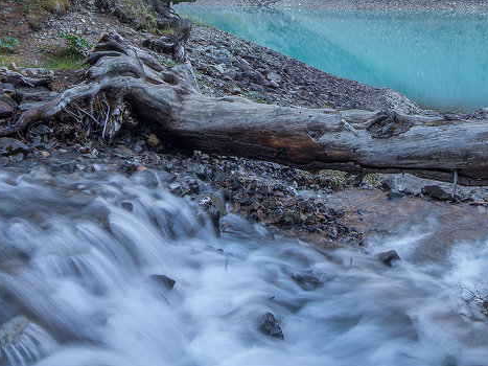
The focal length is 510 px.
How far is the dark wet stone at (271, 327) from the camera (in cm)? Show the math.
Edge pixels: (271, 313), (271, 336)
True span ≈ 20.8 cm
Apparent span = 336 − 313 = 23 px
Depth = focal length × true span ÷ apparent span = 510 × 20.8 ÷ 23 = 461.2 cm
